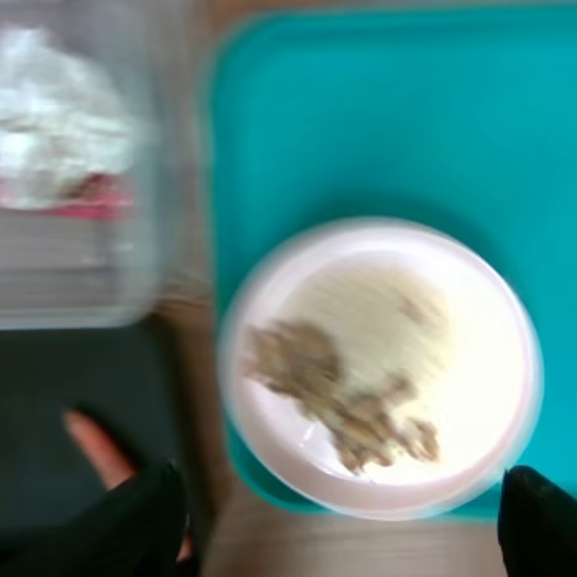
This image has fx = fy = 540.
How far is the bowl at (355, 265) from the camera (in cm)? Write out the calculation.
Physical span ≈ 18.7 cm
Edge pixels: (276, 474), (488, 263)
Apparent span = √((488 - 276)² + (474 - 263)²) = 299 px
Depth = focal length × physical span / apparent span = 540 × 18.7 / 299 = 33.8 cm
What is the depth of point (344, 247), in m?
0.31
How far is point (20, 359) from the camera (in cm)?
36.2
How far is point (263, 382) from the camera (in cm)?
34.0
